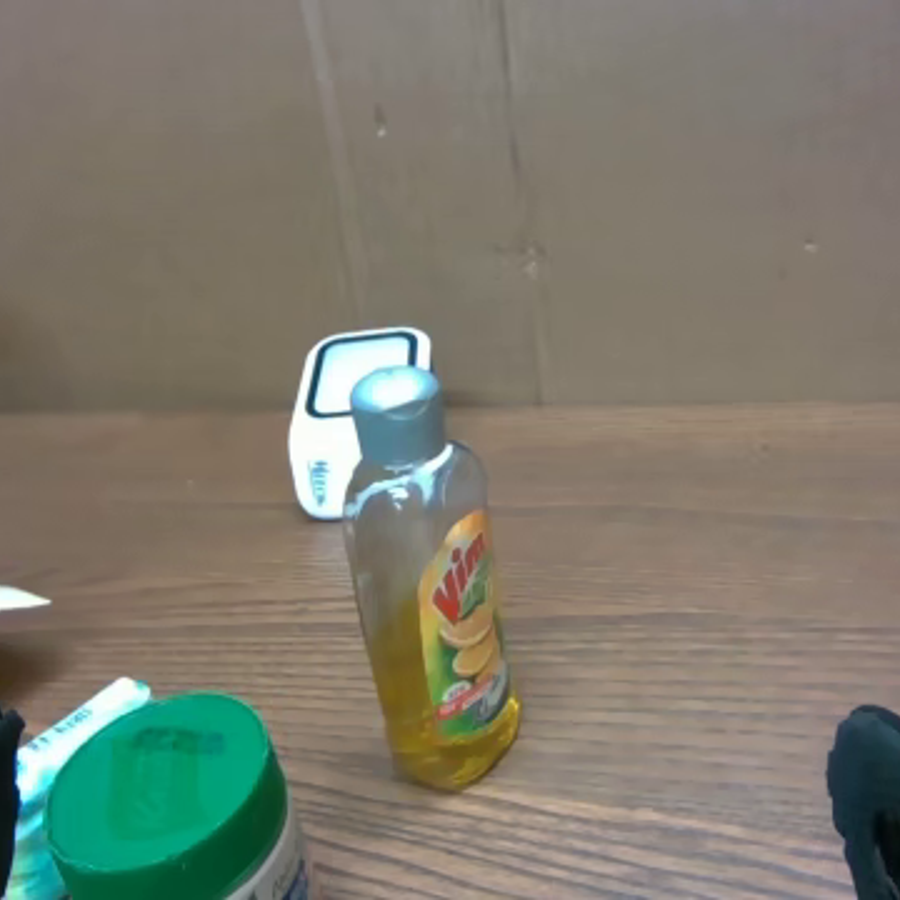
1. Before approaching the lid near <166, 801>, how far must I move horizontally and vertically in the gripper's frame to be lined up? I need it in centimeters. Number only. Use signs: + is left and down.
(7.9, 11.4)
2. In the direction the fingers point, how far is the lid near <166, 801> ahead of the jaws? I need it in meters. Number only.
0.093
